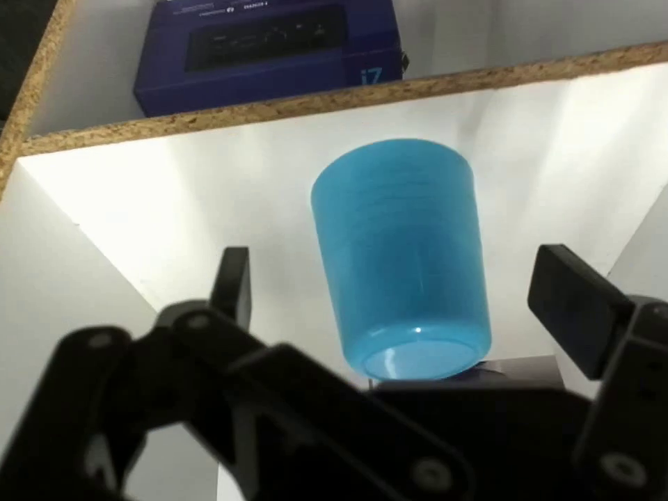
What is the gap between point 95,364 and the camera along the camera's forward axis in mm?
92

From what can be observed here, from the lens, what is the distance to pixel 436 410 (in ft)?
0.294

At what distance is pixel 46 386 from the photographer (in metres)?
0.087

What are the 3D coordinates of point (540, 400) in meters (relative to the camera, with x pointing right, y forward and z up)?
(0.036, 0.093, -0.027)

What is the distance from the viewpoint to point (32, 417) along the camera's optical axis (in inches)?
3.17

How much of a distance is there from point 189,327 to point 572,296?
100 mm

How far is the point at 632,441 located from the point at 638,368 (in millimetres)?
19

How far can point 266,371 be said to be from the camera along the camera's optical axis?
0.290ft

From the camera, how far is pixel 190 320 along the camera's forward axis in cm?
10.7

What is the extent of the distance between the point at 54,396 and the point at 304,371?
0.043 meters

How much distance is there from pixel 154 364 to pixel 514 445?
0.069 m

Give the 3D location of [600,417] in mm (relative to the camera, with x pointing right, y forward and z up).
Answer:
(41, 80, -26)

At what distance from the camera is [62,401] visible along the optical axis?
84 millimetres

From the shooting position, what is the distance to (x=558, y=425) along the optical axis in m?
0.087

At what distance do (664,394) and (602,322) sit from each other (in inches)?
1.68

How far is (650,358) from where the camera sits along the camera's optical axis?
94 mm

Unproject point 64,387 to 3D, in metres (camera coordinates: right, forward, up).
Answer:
(-0.047, 0.087, -0.024)
